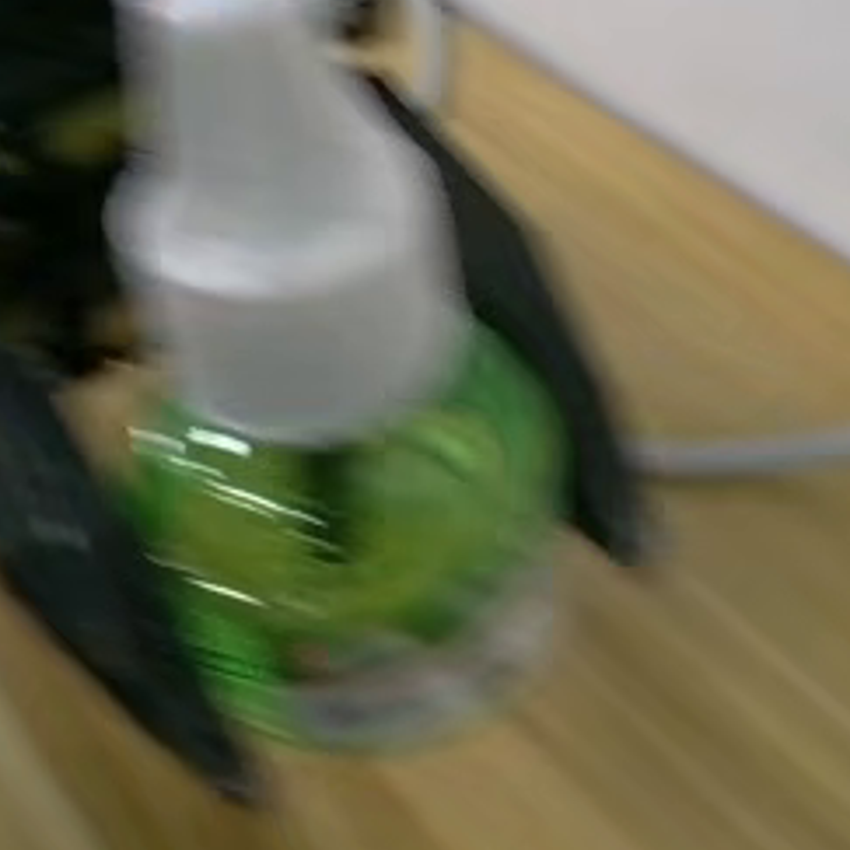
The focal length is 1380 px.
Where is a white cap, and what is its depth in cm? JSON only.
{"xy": [278, 215], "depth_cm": 12.2}
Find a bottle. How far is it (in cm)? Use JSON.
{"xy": [348, 452], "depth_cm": 13.9}
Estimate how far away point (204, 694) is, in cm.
14.0
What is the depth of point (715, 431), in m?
0.355
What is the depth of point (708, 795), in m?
0.295
